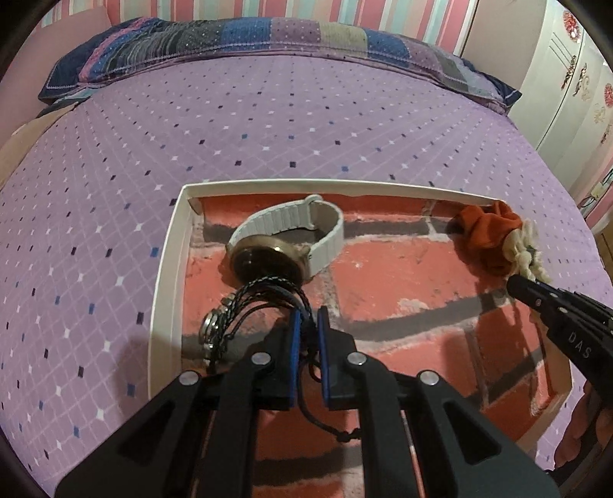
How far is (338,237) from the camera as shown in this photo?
14.3cm

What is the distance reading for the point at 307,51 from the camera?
55.5 centimetres

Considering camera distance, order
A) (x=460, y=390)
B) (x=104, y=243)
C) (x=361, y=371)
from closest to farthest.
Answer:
(x=361, y=371), (x=460, y=390), (x=104, y=243)

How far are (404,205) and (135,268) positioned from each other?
0.747 feet

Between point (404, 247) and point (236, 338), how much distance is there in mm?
144

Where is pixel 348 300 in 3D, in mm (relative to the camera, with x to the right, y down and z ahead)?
(27, 33, 152)

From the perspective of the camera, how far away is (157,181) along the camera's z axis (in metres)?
0.194

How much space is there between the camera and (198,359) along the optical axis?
11.7cm

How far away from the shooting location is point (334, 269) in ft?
0.537

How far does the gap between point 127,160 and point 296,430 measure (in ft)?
1.052

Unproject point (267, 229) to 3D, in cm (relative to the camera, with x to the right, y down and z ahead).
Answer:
(-2.8, -1.5, 16.3)

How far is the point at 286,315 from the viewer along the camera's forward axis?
14.0 centimetres

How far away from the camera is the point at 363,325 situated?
0.143 metres

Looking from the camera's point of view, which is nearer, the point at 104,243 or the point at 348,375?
the point at 348,375

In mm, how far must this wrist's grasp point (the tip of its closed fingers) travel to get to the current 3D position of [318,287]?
27

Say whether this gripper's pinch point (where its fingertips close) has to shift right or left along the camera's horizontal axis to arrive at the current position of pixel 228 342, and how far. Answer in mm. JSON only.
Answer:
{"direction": "left", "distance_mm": 46}

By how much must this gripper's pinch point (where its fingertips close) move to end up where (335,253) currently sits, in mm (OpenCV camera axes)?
(18, -33, 16)

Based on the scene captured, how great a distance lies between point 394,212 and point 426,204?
0.113ft

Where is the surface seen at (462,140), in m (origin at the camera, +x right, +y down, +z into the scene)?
(0.298, -0.213, 0.345)

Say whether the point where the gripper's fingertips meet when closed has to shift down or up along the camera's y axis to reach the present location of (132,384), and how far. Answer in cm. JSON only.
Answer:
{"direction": "down", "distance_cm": 5.0}

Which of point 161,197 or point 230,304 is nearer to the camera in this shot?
point 230,304

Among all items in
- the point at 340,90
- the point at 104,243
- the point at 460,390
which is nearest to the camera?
the point at 460,390

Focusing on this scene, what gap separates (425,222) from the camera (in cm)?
20.2

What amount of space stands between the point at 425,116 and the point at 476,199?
0.290m

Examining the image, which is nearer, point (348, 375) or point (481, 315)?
point (348, 375)

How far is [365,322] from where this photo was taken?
145 mm

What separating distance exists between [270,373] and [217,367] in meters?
0.066
